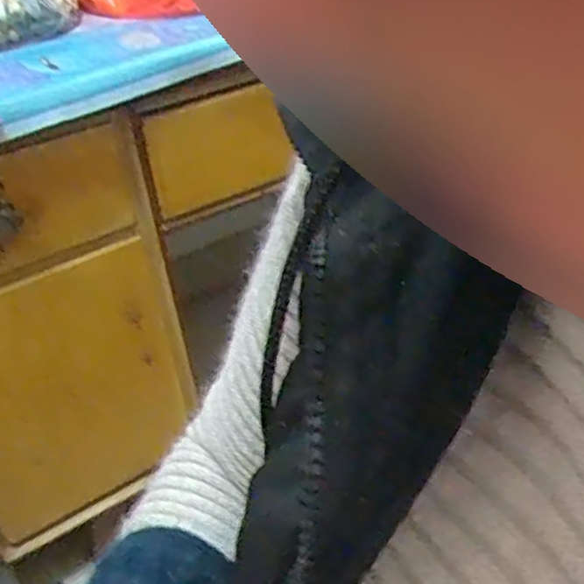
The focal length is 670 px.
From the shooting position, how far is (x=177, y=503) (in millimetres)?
326

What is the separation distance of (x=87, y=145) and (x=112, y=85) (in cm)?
8.2

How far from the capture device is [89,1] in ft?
2.794

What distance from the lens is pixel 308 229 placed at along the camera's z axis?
0.634ft

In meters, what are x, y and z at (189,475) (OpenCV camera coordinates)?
(-0.053, 0.095, 0.343)

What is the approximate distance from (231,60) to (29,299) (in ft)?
1.222

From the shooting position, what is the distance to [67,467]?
0.982 meters

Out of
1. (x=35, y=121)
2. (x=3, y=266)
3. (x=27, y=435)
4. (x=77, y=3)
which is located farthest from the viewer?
(x=27, y=435)

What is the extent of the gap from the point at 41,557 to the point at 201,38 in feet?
2.544

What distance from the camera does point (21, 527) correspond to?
0.970 metres

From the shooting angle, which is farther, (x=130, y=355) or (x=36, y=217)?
(x=130, y=355)

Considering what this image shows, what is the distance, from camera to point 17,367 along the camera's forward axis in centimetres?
86.1

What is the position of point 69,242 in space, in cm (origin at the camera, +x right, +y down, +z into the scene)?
(-25.9, -5.7, 80.6)

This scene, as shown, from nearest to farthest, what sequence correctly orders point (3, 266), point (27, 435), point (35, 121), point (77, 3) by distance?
point (35, 121) → point (3, 266) → point (77, 3) → point (27, 435)

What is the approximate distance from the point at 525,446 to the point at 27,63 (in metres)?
0.712

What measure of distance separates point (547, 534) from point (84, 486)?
969mm

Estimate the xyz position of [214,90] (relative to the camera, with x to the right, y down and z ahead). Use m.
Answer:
(-0.091, -0.239, 0.825)

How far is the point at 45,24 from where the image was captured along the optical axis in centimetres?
76.9

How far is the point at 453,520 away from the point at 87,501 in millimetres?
963

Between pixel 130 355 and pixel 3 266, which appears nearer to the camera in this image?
pixel 3 266

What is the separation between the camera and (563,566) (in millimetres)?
142

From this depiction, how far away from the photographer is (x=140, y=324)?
949 mm

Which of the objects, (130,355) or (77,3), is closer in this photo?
(77,3)
